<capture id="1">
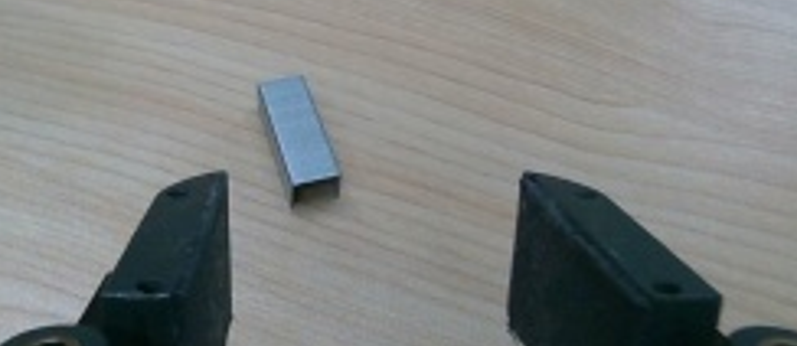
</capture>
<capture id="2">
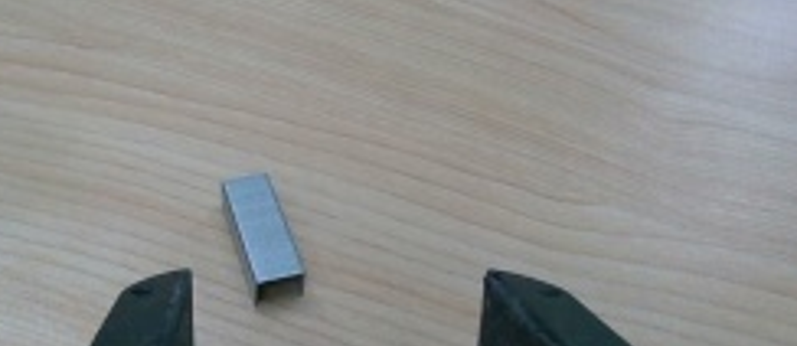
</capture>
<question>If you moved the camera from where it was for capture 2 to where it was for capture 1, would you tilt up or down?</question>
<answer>down</answer>
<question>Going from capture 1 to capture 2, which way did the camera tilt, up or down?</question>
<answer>up</answer>
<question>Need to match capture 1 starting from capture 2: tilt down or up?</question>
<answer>down</answer>
